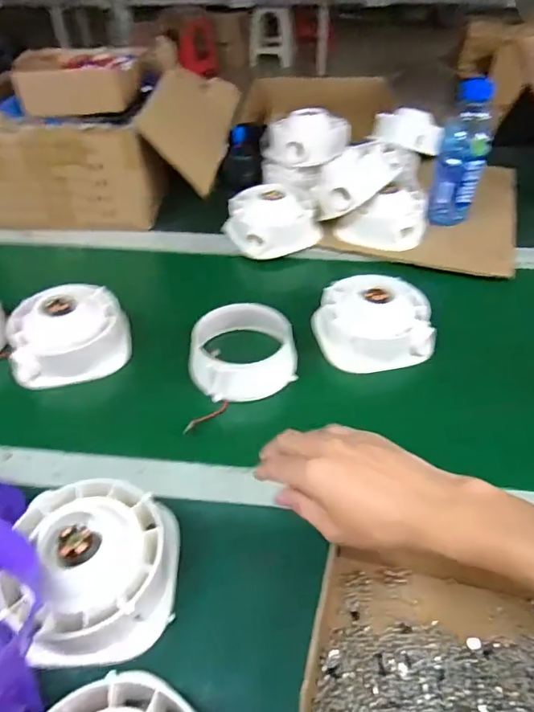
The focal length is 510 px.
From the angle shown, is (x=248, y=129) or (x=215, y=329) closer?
(x=215, y=329)

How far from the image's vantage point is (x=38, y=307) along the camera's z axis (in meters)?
0.62

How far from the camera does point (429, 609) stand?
41.5cm

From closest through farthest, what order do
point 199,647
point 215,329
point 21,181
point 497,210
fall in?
point 199,647 < point 215,329 < point 21,181 < point 497,210

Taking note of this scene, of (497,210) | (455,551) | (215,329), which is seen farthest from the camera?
(497,210)

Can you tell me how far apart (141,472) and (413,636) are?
285 mm

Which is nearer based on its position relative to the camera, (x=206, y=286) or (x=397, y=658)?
(x=397, y=658)

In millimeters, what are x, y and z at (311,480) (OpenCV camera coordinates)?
(29, 81, 335)

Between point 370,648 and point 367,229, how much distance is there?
582 millimetres

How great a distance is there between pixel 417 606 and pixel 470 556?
0.499ft

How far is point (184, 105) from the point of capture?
0.87 metres

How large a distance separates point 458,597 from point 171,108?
79.0 cm

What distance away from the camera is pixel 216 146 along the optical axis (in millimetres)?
903

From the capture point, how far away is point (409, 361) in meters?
0.64

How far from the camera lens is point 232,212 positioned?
2.621 feet

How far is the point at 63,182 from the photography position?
2.614 feet

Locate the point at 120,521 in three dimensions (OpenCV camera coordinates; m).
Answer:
(-0.120, 0.135, 0.417)

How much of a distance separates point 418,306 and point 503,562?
41.3 centimetres

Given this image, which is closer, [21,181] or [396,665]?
[396,665]

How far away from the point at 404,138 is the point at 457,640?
889 mm

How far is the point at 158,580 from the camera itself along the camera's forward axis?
431 millimetres

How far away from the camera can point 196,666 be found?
40.7 centimetres

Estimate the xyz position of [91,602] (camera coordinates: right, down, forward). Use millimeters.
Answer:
(-132, 185, 383)
